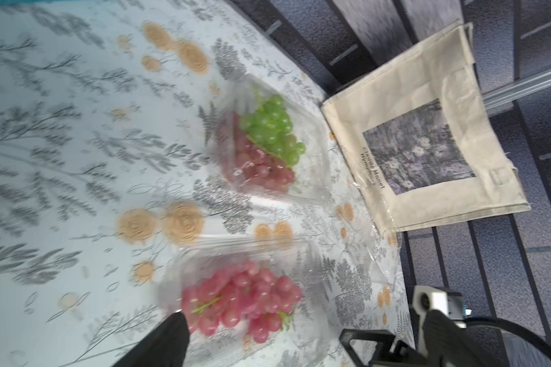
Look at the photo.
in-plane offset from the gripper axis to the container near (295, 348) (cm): 0.9 to the left, then 24.2 down
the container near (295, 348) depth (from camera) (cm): 32.5
